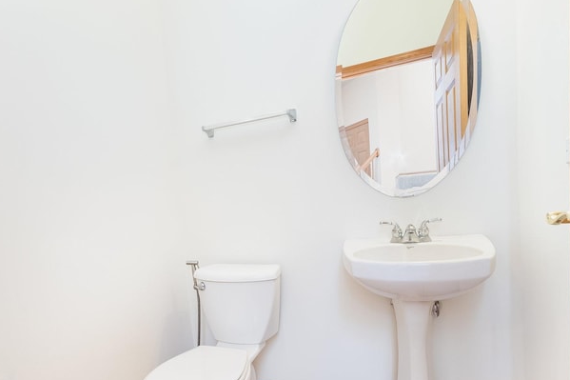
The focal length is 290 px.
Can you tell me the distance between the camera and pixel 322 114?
4.24 ft

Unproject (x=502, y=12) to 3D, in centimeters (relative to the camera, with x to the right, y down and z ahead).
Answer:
(82, -67, 106)

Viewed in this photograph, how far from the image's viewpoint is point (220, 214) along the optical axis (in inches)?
58.7

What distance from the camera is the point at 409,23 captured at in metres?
1.17

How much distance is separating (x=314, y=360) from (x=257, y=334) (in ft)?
1.05

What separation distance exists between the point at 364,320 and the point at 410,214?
1.69 feet

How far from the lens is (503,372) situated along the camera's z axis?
1.12 m

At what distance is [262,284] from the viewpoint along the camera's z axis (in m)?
1.27

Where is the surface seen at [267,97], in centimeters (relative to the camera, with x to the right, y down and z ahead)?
(-8, -44, 137)

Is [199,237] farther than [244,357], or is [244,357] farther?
[199,237]

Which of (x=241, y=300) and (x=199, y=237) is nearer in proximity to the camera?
(x=241, y=300)

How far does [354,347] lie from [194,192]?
3.57 ft

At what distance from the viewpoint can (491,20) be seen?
1075mm

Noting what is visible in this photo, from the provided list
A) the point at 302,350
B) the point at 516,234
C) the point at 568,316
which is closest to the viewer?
the point at 568,316

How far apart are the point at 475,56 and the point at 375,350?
4.23 feet

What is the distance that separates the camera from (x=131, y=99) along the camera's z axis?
53.0 inches

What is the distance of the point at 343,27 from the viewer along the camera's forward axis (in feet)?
4.09

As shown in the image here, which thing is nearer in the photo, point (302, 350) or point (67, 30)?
point (67, 30)

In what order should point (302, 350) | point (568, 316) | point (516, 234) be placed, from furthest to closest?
point (302, 350) > point (516, 234) > point (568, 316)

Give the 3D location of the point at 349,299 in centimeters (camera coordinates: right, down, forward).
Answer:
(30, 50, 129)

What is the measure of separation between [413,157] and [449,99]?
263 millimetres

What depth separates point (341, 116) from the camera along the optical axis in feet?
4.11

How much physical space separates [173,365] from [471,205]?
1324mm
